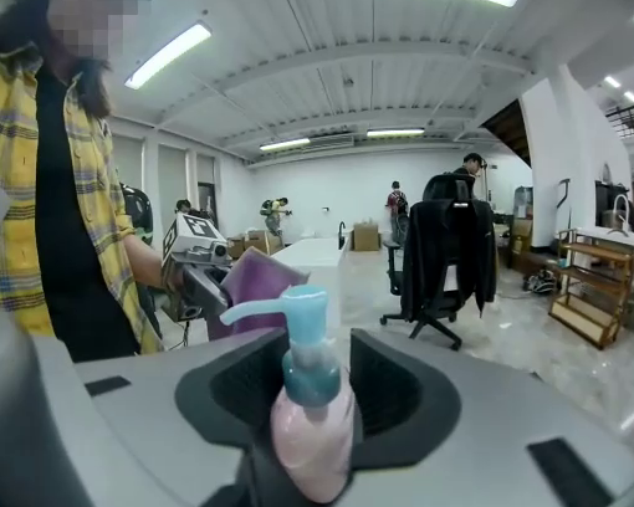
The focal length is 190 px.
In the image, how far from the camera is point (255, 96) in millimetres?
2277

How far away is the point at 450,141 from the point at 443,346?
4762mm

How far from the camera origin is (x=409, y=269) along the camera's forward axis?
989 mm

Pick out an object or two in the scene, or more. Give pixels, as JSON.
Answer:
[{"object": "pink soap dispenser", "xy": [311, 424]}]

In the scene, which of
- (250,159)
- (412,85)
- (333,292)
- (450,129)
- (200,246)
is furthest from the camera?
(250,159)

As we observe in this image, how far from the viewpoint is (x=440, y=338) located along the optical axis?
1241mm

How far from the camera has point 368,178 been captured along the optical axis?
4479 mm

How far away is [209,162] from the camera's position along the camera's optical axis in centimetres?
394.1

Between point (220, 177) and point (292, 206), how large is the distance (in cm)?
205.1

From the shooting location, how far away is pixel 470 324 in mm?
1298

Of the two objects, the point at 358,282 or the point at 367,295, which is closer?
the point at 367,295

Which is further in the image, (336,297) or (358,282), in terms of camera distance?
(358,282)

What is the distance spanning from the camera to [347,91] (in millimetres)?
2312

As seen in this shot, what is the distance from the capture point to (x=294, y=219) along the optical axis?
16.924 ft

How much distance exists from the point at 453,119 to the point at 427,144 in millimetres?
1067

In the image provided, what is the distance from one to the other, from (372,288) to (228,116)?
3.83 m

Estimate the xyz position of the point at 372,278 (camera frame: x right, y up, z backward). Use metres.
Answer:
(0.822, -0.386, -2.736)

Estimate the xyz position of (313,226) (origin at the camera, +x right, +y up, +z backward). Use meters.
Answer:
(-0.085, 0.731, -5.093)
